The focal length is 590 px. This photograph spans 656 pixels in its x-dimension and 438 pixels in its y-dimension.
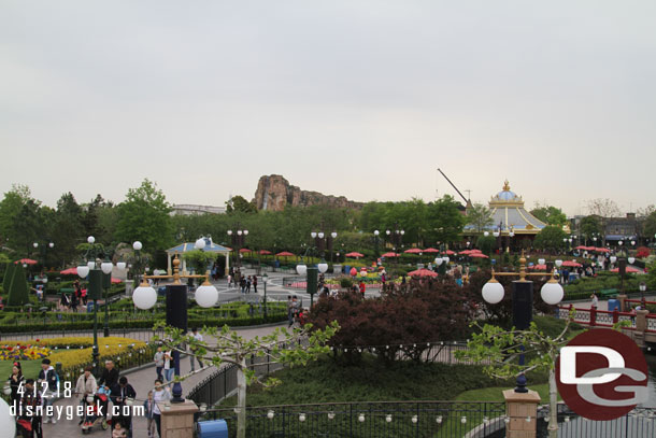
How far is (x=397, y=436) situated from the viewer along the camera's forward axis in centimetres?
1246

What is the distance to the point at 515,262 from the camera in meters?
44.6

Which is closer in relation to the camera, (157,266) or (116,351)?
(116,351)

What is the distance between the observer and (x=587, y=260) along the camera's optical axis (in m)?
57.2

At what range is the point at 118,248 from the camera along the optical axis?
54.0 meters

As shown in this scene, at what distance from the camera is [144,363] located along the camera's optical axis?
19219 mm

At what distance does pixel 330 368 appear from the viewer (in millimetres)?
16781

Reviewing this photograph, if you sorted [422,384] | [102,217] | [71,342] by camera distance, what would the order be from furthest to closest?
1. [102,217]
2. [71,342]
3. [422,384]

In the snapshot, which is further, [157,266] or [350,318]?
[157,266]

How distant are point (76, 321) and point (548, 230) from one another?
6095cm

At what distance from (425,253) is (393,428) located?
5448cm

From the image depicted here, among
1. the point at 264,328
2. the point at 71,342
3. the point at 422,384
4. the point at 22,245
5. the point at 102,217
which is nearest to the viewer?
the point at 422,384

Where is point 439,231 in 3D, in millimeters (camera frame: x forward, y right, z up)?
(67938, 12846, -1489)

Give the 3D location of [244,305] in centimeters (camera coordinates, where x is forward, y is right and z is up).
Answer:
(3052, -432, -446)

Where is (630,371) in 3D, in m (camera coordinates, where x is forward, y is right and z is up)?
(7.44, 3.82, -1.93)

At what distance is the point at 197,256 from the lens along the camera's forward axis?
1554 inches

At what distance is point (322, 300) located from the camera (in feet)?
58.0

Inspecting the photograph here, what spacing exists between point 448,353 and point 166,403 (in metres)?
11.7

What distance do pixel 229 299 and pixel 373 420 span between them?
2197 centimetres

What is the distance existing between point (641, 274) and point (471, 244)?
1314 inches

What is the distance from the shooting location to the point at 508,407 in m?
10.3

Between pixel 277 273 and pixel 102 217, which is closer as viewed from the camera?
pixel 277 273

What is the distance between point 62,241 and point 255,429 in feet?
134
